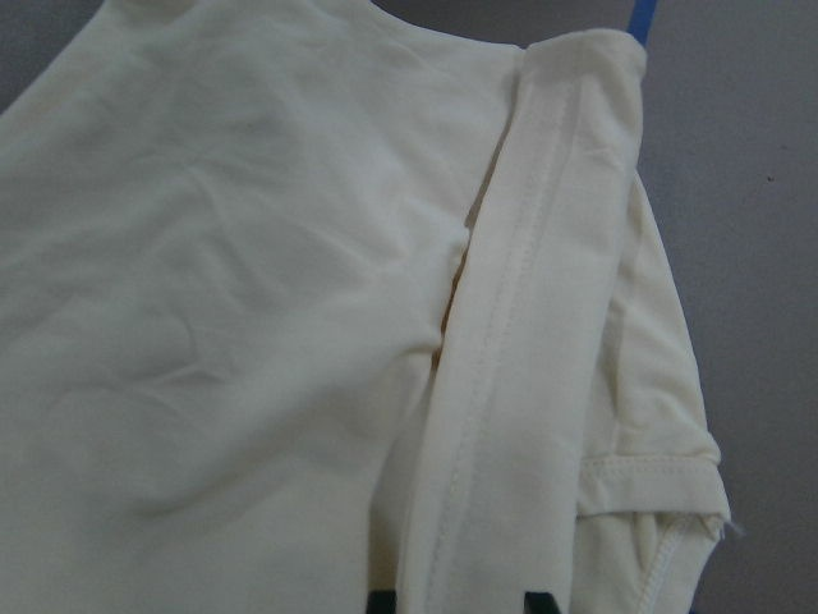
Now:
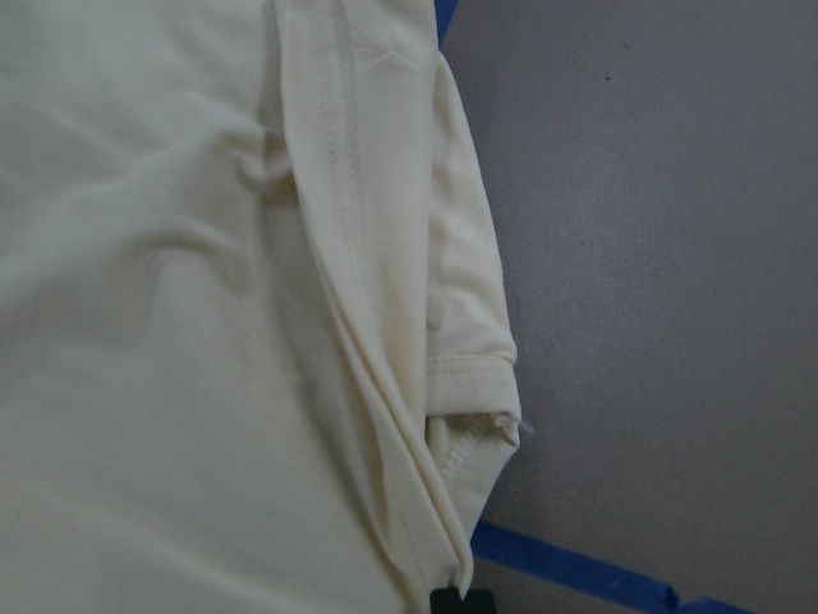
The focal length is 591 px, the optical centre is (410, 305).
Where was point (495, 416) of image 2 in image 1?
[706, 517]
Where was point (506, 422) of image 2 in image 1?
[716, 523]
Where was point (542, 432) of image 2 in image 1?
[737, 528]
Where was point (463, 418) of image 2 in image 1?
[668, 514]
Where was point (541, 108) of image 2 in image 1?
[714, 210]
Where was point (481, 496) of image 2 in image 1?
[689, 588]
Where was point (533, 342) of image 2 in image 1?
[723, 440]
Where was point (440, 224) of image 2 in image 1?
[639, 328]
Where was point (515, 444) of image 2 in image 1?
[717, 538]
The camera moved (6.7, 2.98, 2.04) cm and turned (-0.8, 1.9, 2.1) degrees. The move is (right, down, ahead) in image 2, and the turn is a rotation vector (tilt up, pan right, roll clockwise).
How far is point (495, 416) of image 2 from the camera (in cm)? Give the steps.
In image 1: (706, 517)
Lens distortion: small
Corrected for the turn = (706, 517) rotated by (0.8, -1.9, -2.1) degrees = (688, 494)
Parallax in x = 688 - 495 = 193 px
Pixels from centre = 688 - 410 = 278 px
Depth = (focal length · move right - pixels from centre · move ahead) / parallax = (591 · 6.7 - 278 · 2.04) / 193 = (3959.7 - 567.12) / 193 = 3392.58 / 193 = 17.6 cm
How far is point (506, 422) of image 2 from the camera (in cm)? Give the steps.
In image 1: (716, 523)
Lens distortion: small
Corrected for the turn = (716, 523) rotated by (0.8, -1.9, -2.1) degrees = (698, 499)
Parallax in x = 698 - 506 = 192 px
Pixels from centre = 698 - 410 = 288 px
Depth = (focal length · move right - pixels from centre · move ahead) / parallax = (591 · 6.7 - 288 · 2.04) / 192 = (3959.7 - 587.52) / 192 = 3372.18 / 192 = 17.6 cm
